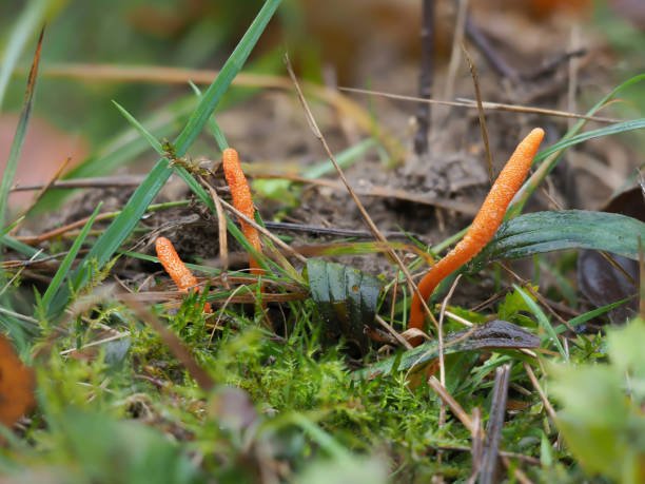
In camera coordinates, the broad green leaf located at <454, 345> has a depth of 172 millimetres.
In camera coordinates, the spot at <370, 263> has a depth of 198 millimetres.
In camera coordinates, the green grass blade located at <69, 260> has a depth of 177 millimetres.
In camera coordinates, the spot at <403, 179> has a depth of 219 millimetres.
In camera coordinates, the cordyceps militaris fruiting body located at <480, 223> has a depth of 167 millimetres.
In camera coordinates, the spot at <577, 227> has a depth of 176 millimetres.
